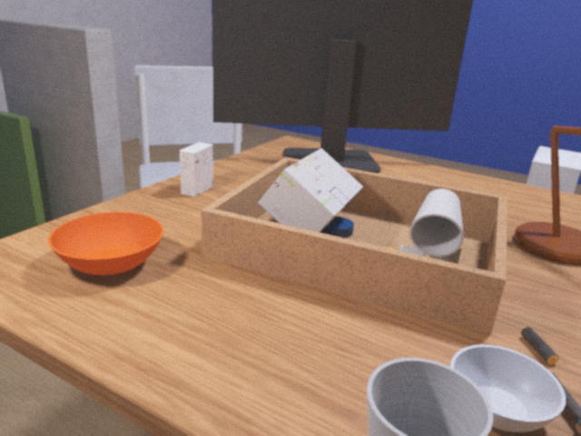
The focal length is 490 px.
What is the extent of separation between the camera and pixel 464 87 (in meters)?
3.733

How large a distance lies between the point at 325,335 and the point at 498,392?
0.187m

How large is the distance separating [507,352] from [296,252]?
0.907ft

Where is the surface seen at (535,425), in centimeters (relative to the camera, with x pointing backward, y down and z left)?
(-41.3, 17.6, -20.8)

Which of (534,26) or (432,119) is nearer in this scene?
(432,119)

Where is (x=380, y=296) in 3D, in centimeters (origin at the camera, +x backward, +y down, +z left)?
(-61.9, 10.0, -11.5)

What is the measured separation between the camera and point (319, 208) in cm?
67.0

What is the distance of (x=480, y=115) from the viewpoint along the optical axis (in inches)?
147.48

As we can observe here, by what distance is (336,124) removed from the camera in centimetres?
111.4

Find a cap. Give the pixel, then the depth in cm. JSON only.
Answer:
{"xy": [339, 227], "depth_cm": 78.6}

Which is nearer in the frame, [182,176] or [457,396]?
[457,396]

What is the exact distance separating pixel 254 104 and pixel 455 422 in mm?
868

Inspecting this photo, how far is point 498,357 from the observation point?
1.634 ft

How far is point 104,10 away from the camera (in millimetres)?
3486

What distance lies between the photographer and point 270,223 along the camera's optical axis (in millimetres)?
652

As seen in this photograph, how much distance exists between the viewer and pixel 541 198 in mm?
1027

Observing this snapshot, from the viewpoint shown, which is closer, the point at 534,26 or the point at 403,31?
the point at 403,31

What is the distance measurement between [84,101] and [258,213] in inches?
44.59
